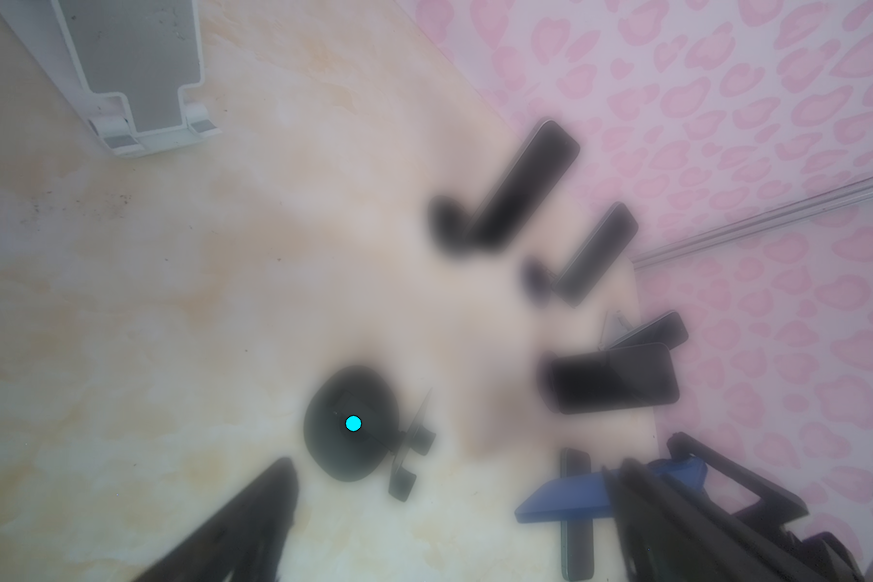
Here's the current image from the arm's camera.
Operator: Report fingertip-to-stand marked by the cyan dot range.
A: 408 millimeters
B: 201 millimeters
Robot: B: 201 millimeters
